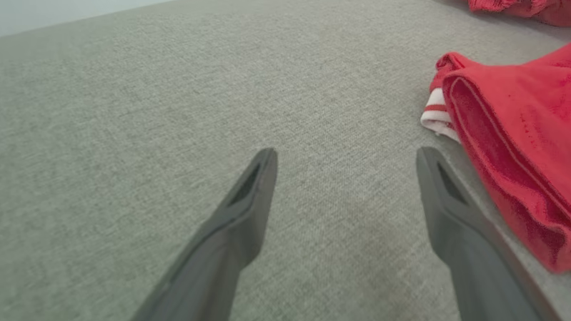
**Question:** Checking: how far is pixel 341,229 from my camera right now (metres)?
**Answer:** 0.124 m.

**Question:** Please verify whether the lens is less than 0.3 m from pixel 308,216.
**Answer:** Yes.

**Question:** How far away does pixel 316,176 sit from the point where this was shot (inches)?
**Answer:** Estimated at 5.5 in.

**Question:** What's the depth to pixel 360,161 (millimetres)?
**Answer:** Close to 146 mm.

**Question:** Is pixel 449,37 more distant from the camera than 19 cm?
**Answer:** Yes.

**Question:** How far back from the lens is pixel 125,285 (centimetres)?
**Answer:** 10.9 cm, roughly.

